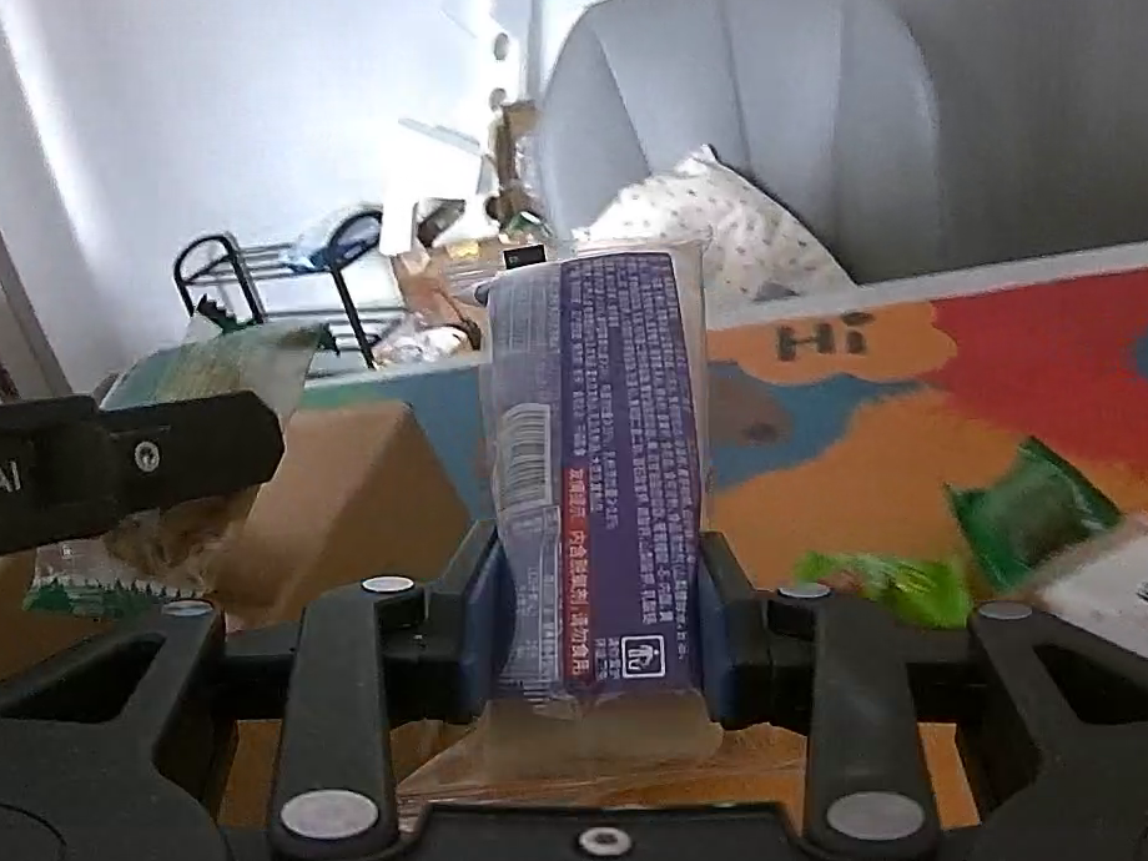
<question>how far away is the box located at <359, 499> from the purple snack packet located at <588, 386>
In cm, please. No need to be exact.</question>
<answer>17</answer>
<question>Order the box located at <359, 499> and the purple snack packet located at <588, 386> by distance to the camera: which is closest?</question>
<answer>purple snack packet</answer>
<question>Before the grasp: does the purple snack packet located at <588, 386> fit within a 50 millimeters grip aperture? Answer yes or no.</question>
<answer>Yes.</answer>
